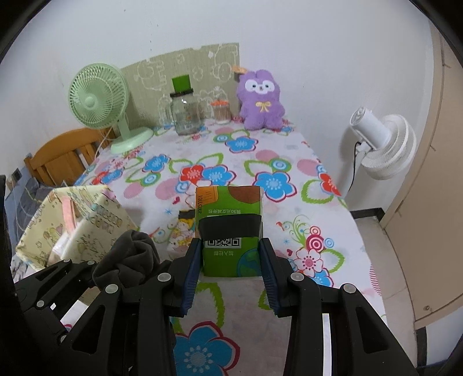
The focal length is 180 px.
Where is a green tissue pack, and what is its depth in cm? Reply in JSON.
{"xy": [232, 256], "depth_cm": 11.0}
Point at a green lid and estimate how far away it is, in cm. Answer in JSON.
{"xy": [181, 82], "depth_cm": 41.4}
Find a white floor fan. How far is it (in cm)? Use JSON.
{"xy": [380, 154], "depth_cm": 45.7}
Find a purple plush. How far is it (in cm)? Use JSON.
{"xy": [257, 92], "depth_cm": 45.6}
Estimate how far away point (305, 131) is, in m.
0.648
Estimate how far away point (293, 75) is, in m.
0.494
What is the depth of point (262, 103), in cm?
46.0
